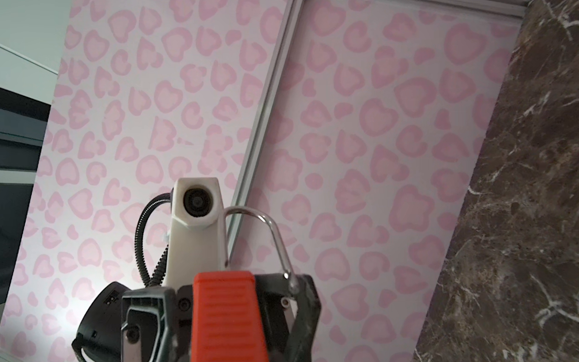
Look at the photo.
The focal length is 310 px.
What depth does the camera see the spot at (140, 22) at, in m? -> 0.700 m
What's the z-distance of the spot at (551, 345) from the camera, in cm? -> 35.2 cm
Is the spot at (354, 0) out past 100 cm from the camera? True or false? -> false
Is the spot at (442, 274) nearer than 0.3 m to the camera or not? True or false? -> false
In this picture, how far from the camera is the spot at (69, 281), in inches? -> 26.7 in
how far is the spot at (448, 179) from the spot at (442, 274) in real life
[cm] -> 18.3 cm
